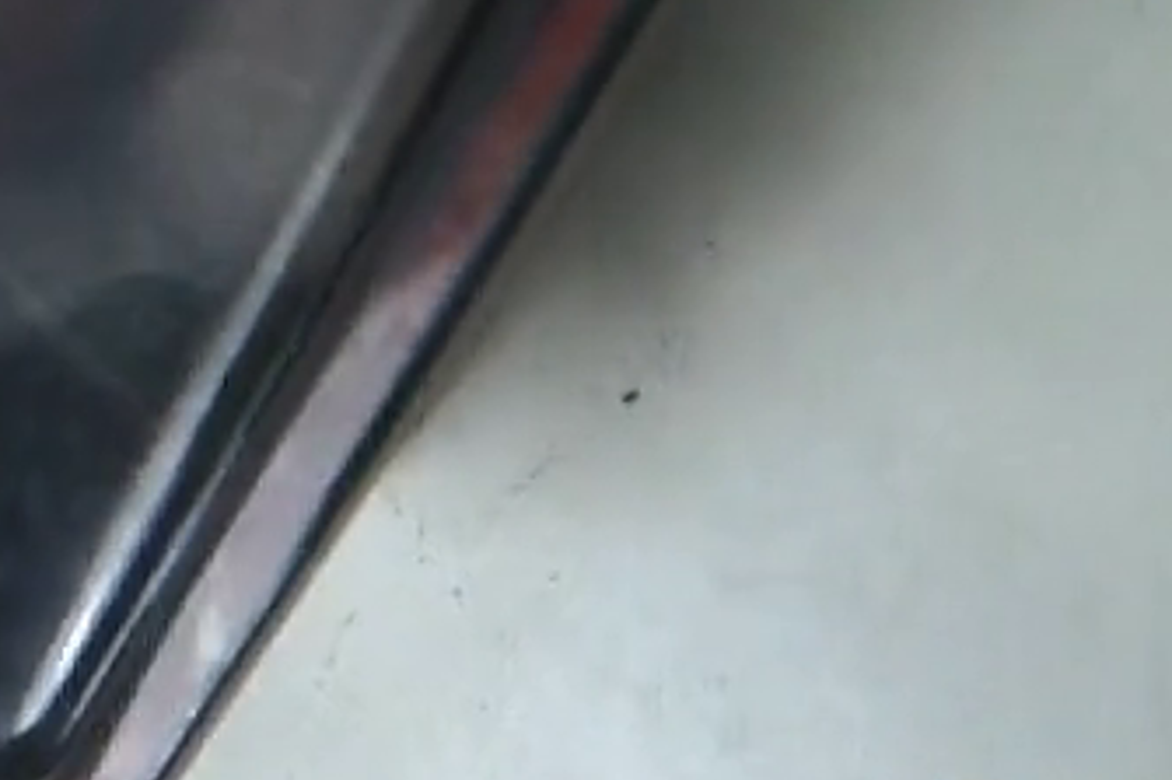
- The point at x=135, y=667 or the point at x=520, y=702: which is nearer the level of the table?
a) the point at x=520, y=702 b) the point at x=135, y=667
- a)
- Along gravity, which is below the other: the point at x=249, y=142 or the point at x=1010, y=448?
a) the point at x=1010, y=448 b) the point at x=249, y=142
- a)
